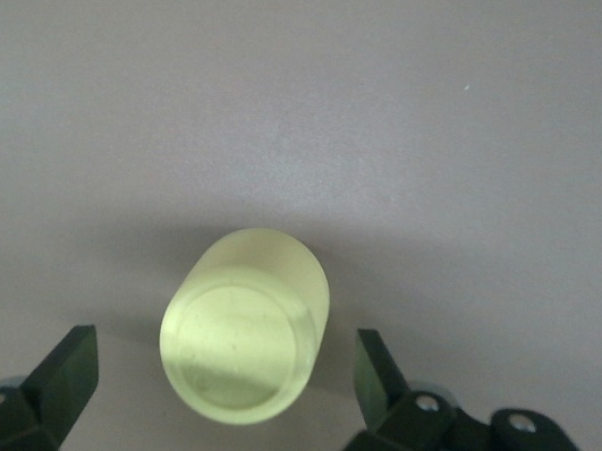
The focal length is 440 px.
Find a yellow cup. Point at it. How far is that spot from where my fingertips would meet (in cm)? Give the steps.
Where the fingertips would meet: at (230, 340), depth ~ 16.4 cm
Yellow cup: at (242, 326), depth ~ 15.0 cm
Forward = object depth - fingertip depth = 15.0 - 16.4 = -1.4 cm
Right of the fingertips ~ 0.5 cm
Down from the fingertips ~ -1.0 cm
Straight-line distance = sqrt(forward**2 + right**2 + down**2) = sqrt((-1.4)**2 + 0.5**2 + (-1.0)**2) = 1.8 cm
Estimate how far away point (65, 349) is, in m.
0.131
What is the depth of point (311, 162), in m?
0.235
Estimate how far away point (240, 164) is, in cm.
23.8
